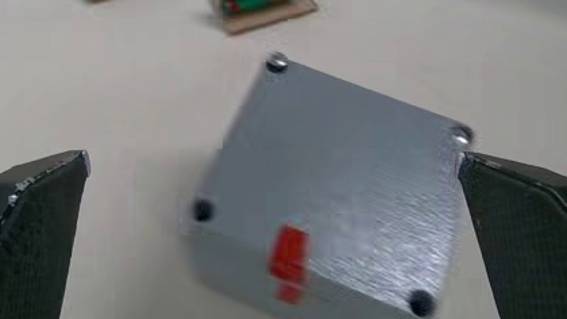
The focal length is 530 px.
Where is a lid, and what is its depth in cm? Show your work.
Location: (338, 183)
Endpoints: (211, 163), (451, 255)
Apparent size = √((451 − 211)² + (255 − 163)²) = 257 px
Actual size ≈ 6.7 cm
Distance from the camera = focal length × actual size ÷ apparent size = 530 × 6.7 ÷ 257 = 13.8 cm
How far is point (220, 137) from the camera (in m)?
0.203
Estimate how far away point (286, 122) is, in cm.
15.5
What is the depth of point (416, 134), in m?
0.156
